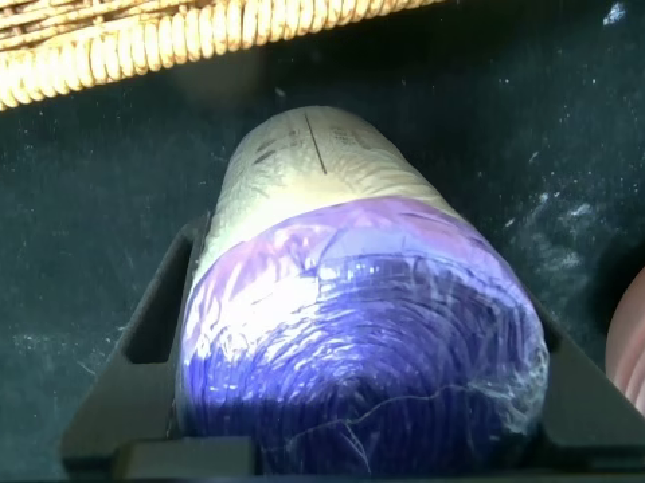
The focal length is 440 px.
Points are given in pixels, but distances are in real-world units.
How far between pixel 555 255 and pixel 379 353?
16.3cm

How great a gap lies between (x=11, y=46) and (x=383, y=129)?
0.413 ft

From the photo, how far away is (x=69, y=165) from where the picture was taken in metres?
0.152

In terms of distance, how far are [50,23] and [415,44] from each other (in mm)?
118

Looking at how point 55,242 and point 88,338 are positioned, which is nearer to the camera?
point 55,242

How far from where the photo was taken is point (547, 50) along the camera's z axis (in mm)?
156

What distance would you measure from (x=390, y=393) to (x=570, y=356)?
0.040 metres

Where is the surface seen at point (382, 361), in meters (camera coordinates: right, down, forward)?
(0.008, 0.017, 0.064)

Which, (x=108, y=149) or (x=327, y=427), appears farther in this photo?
(x=108, y=149)

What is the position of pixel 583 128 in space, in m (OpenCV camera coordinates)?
(0.098, -0.043, 0.171)

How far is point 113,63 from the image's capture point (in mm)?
80

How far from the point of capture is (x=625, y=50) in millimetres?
160

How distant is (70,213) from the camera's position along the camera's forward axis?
160 mm

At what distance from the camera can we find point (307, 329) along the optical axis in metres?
0.061

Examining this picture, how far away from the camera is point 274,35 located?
0.082m

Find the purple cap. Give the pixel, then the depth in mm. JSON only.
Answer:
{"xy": [355, 362], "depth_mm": 63}

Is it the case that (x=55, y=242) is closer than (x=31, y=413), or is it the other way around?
(x=55, y=242)

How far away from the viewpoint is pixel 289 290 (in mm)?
60
